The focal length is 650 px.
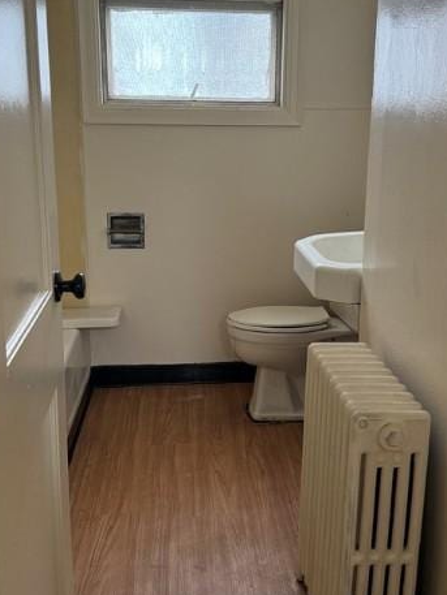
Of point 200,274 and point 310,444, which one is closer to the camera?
point 310,444

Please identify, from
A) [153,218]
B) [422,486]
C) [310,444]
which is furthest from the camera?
[153,218]

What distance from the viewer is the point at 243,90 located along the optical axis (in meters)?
2.99

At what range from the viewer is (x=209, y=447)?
262 centimetres

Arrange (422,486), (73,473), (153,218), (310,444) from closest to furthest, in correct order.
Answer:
1. (422,486)
2. (310,444)
3. (73,473)
4. (153,218)

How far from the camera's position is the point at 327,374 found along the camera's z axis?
156 centimetres

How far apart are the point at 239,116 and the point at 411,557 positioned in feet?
6.87

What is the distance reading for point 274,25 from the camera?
2922 mm

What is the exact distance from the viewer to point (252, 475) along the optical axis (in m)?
2.41

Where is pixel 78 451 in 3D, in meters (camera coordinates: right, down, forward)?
(-0.56, 0.60, 2.59)

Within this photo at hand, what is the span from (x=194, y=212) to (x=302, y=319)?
0.73 m

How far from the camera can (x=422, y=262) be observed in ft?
4.80

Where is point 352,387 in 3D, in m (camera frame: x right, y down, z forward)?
(0.29, 0.20, 1.45)

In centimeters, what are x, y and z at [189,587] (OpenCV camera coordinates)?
(-9, 79, 183)

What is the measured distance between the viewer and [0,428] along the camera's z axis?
2.67 ft

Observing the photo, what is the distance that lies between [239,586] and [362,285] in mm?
911

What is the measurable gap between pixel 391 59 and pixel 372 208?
41cm

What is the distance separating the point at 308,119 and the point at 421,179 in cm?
163

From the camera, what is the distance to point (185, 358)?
322 centimetres

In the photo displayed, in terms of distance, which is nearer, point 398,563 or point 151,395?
point 398,563

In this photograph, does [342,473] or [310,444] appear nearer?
[342,473]

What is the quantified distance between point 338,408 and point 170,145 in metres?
1.85

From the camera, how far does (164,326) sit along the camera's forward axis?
3.16 meters
